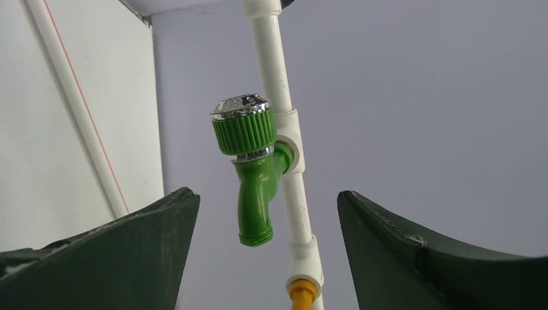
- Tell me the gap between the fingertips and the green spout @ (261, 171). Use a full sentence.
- From the end effector fingertips to the green spout @ (261, 171) it is 24 millimeters.
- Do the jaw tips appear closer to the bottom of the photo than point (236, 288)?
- No.
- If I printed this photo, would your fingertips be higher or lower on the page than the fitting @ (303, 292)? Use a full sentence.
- The fingertips are higher in the photo.
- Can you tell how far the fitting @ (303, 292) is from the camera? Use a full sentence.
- Measured from the camera, the fitting @ (303, 292) is 274 millimeters away.
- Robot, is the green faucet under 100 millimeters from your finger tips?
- Yes
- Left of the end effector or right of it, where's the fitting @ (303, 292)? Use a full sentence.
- To center on the fitting @ (303, 292), the arm must translate right.
